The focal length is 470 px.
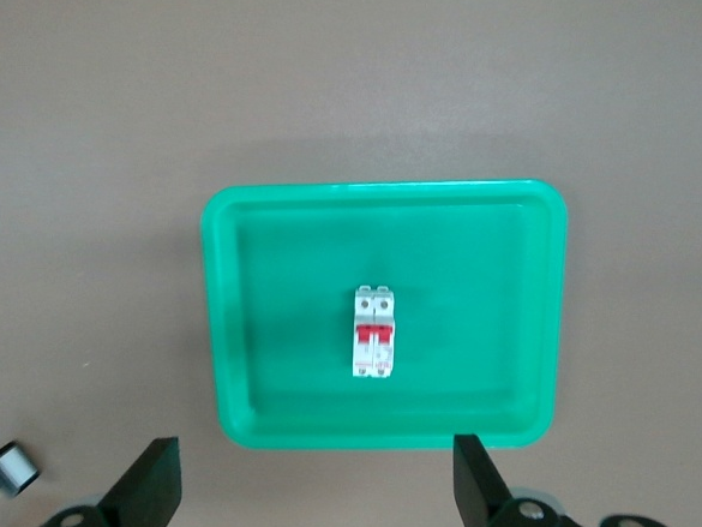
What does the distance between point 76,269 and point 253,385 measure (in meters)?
0.216

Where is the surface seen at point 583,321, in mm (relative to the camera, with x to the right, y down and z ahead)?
(231, 57, 460)

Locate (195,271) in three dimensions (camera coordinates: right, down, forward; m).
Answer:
(-0.156, 0.009, 0.463)

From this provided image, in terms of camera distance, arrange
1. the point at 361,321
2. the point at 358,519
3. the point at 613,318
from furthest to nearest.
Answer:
the point at 358,519, the point at 613,318, the point at 361,321

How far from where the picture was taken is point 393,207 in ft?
1.456

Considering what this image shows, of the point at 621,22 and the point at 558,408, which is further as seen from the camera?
the point at 558,408

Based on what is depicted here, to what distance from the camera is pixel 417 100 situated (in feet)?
1.401

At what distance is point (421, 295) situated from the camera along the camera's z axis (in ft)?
1.511

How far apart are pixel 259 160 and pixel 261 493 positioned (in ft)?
1.183

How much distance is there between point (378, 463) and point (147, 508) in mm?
412

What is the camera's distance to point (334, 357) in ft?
1.559

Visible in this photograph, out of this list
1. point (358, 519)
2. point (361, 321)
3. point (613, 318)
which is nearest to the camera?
point (361, 321)

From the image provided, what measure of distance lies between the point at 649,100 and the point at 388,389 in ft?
1.202

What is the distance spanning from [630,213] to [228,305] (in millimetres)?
395

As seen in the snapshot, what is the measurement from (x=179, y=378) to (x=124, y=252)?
0.467ft

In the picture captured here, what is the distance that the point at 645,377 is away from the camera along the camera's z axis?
0.469 meters

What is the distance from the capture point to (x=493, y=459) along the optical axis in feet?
1.607

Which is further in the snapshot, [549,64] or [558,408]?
[558,408]

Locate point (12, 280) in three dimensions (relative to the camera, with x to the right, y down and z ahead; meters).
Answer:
(-0.349, 0.017, 0.471)

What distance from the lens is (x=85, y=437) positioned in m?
0.502

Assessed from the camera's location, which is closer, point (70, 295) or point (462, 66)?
point (462, 66)

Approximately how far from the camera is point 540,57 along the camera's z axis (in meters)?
0.417

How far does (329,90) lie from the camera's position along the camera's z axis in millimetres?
428
